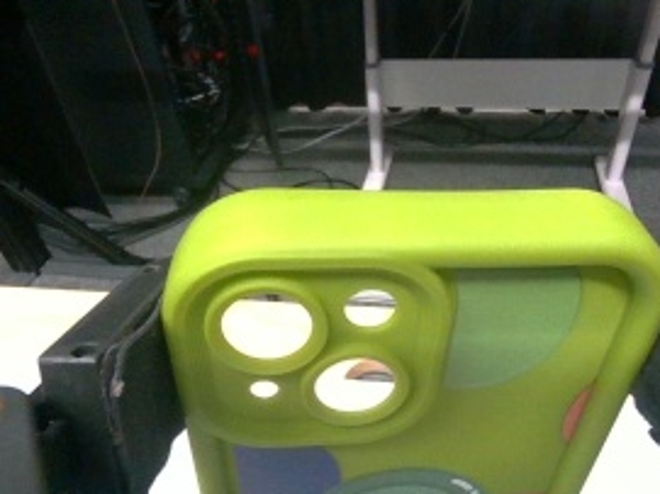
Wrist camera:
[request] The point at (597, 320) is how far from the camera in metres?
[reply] 0.075 m
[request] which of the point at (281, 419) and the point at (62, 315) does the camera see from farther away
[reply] the point at (62, 315)
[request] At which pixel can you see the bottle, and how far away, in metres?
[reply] The camera can't see the bottle from here.
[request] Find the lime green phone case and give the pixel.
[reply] (412, 366)
